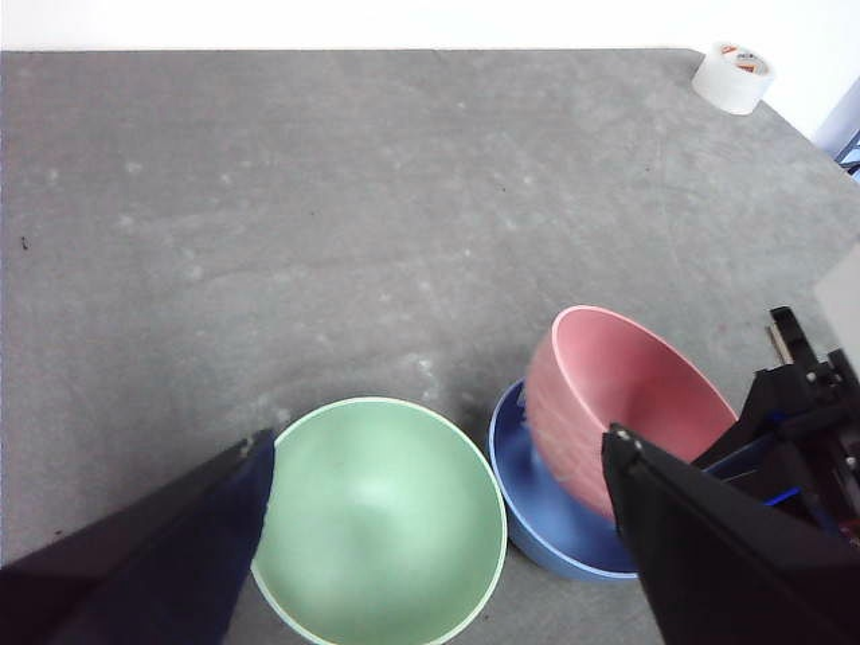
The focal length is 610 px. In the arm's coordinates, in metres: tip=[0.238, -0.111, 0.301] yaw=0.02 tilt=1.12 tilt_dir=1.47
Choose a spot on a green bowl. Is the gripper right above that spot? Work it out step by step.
Green bowl: pixel (379, 516)
Going straight down, the gripper lands: below the picture
Offset right in the picture ≈ 0.023 m
Offset up in the picture ≈ 0.120 m
Picture right, in the arm's axes = (cos(yaw), sin(yaw)) = (cos(0.02), sin(0.02)) = (1.000, 0.020)
Picture up, in the arm's axes = (-sin(yaw), cos(yaw)) = (-0.020, 1.000)
Move = offset right · picture right + offset up · picture up = 0.023 · (1.000, 0.020) + 0.120 · (-0.020, 1.000) = (0.021, 0.120) m
Target = tip + move = (0.238, -0.111) + (0.021, 0.120) = (0.259, 0.009) m
Distance to move = √(0.021² + 0.120²) = 0.122 m
Lined up (within 0.02 m)? 0.122 ≥ 0.02, so no
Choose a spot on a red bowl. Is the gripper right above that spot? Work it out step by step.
Red bowl: pixel (618, 410)
Going straight down, the gripper lands: below the picture
Offset right in the picture ≈ 0.185 m
Offset up in the picture ≈ 0.185 m
Picture right, in the arm's axes = (cos(yaw), sin(yaw)) = (cos(0.02), sin(0.02)) = (1.000, 0.020)
Picture up, in the arm's axes = (-sin(yaw), cos(yaw)) = (-0.020, 1.000)
Move = offset right · picture right + offset up · picture up = 0.185 · (1.000, 0.020) + 0.185 · (-0.020, 1.000) = (0.181, 0.189) m
Target = tip + move = (0.238, -0.111) + (0.181, 0.189) = (0.419, 0.078) m
Distance to move = √(0.181² + 0.189²) = 0.262 m
Lined up (within 0.02 m)? 0.262 ≥ 0.02, so no
